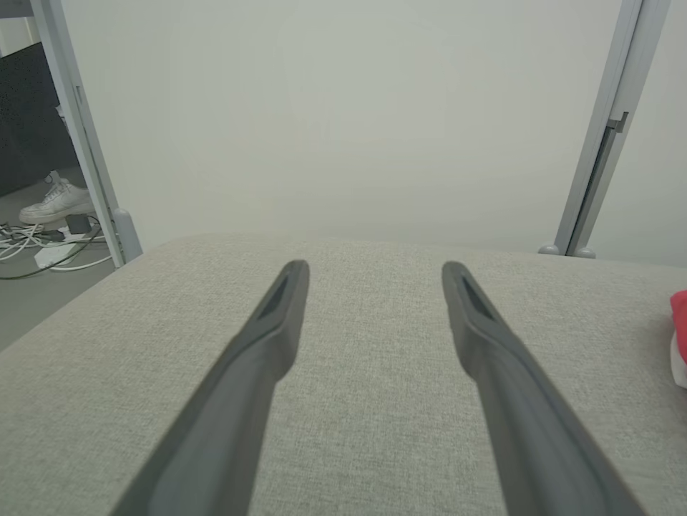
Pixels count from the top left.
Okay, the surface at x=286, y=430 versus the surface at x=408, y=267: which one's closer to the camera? the surface at x=286, y=430
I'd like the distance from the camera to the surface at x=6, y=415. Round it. 25 centimetres
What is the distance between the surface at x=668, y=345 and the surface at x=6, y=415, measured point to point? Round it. 49 centimetres
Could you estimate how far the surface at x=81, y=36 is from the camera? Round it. 72 centimetres
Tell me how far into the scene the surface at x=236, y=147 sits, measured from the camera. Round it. 76 centimetres
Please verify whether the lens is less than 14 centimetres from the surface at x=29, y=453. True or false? false
